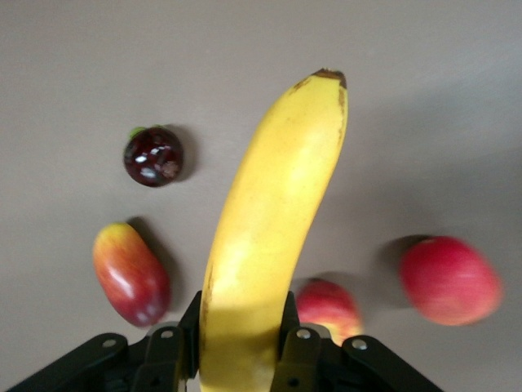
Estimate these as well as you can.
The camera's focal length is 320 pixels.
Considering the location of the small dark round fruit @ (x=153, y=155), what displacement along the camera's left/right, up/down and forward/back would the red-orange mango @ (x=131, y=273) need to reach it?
Right: 3.2 centimetres / up: 11.8 centimetres / back: 2.5 centimetres.

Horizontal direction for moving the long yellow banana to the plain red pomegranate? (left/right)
Right.

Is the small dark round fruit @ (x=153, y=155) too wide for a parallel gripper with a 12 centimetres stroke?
No.

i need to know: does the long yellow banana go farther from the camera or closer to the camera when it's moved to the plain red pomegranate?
Farther.

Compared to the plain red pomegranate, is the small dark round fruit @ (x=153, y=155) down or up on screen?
Up.

